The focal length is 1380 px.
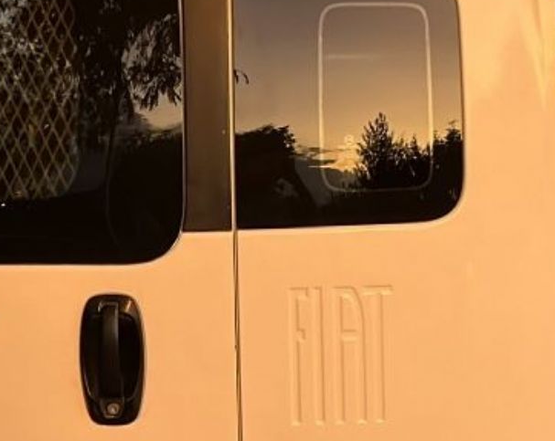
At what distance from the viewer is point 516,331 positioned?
268 centimetres

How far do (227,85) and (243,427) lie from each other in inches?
26.0

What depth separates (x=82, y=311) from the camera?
2.64m

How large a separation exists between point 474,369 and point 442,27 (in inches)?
25.8

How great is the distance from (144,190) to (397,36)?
565 millimetres

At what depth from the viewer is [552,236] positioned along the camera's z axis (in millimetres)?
2678

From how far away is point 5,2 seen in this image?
2682 mm

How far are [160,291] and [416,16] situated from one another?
714 millimetres

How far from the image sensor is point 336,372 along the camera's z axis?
265cm

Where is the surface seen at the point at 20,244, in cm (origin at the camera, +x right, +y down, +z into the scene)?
(-50, 5, 266)

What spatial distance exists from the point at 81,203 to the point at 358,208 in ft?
1.76

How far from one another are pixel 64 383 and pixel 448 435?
0.75m

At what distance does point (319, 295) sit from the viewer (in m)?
2.64

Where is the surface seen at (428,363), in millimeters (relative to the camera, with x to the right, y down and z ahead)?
(289, 276, 2660)

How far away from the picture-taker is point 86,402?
2.66 m

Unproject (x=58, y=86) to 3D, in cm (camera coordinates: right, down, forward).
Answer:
(-43, -26, 267)

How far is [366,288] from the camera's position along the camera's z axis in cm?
264

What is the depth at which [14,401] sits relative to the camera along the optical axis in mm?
2660
